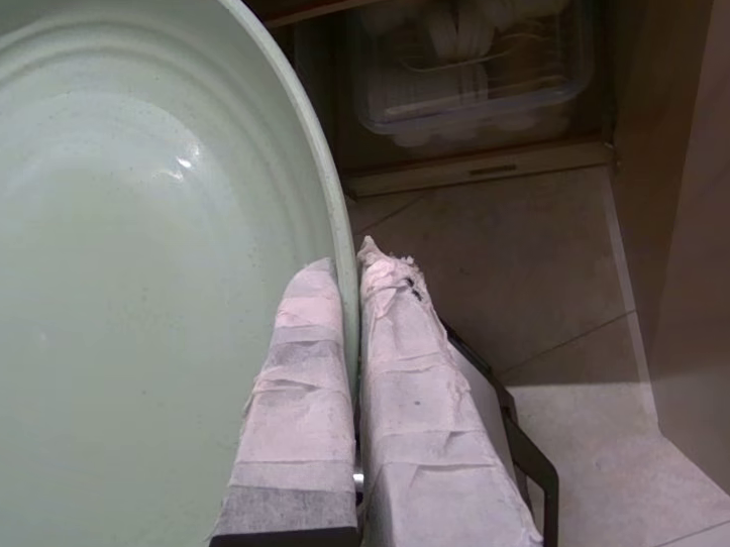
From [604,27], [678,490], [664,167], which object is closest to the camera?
[664,167]

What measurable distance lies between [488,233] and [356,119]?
0.310 m

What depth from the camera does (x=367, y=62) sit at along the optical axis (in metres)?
0.913

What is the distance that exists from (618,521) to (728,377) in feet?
2.063

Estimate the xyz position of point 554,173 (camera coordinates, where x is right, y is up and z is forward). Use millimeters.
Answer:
(309, 165, 1126)

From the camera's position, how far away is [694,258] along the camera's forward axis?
0.562 m

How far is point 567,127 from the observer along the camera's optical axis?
936mm

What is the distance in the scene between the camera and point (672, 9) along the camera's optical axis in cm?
49.0

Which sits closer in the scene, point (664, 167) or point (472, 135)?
point (664, 167)

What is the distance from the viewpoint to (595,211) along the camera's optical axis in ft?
3.610

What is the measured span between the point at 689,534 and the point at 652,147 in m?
0.666

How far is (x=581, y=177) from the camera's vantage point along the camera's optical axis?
1111 millimetres

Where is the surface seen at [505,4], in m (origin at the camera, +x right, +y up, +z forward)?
(0.183, 0.356, 0.909)

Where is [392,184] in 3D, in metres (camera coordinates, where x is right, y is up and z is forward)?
(0.043, 0.151, 1.130)

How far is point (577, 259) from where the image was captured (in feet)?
3.618

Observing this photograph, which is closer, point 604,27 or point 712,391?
point 712,391

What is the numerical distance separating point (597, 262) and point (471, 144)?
29.3 centimetres

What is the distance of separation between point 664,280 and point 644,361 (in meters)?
0.383

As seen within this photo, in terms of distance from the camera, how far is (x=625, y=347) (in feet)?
3.502

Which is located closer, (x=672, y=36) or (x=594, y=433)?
(x=672, y=36)

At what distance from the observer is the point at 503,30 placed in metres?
0.920

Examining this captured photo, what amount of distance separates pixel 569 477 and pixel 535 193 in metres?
0.469

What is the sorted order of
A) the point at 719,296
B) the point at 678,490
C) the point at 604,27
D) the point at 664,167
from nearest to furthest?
the point at 719,296, the point at 664,167, the point at 604,27, the point at 678,490
